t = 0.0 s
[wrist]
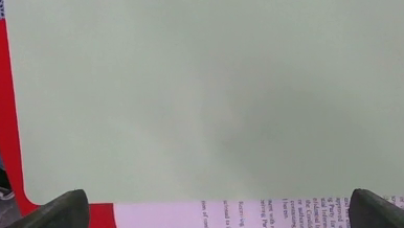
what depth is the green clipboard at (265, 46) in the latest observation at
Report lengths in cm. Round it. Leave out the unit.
25
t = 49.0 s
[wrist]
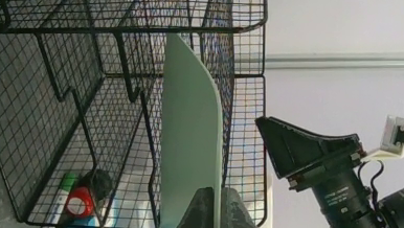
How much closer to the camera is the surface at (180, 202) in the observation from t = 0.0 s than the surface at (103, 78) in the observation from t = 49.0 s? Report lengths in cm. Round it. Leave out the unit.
45
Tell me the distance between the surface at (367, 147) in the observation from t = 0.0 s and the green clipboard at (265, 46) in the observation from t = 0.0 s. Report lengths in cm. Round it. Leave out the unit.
8
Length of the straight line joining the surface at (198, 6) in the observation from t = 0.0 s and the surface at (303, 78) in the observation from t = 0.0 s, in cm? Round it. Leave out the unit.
7
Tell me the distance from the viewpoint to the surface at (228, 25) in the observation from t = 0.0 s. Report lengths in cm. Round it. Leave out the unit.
26
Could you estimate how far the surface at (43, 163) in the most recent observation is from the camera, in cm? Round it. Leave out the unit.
52
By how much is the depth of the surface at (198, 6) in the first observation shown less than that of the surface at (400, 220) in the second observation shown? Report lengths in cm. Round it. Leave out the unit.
25
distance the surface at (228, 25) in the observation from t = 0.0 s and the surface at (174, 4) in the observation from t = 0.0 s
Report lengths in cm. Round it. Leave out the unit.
3
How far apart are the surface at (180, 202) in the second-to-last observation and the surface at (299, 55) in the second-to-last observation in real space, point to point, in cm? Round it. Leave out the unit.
11
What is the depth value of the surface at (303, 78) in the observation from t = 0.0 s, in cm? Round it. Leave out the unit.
25
